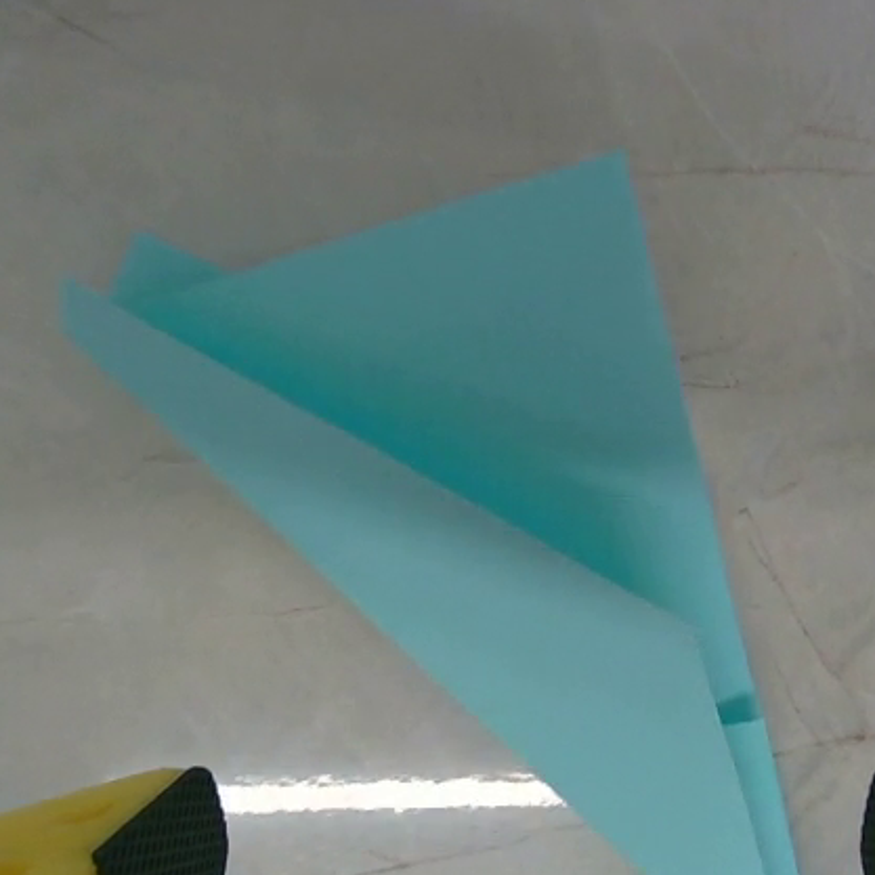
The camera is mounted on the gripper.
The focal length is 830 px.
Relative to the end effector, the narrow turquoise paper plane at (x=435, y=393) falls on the left.
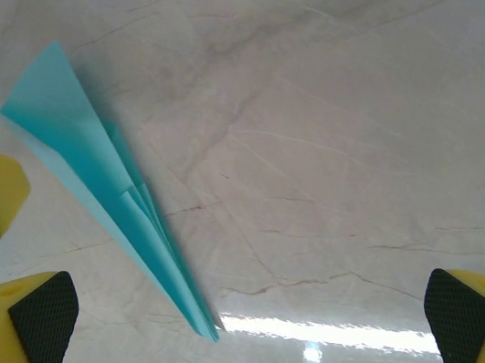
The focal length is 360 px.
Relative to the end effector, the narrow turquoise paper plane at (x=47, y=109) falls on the left.
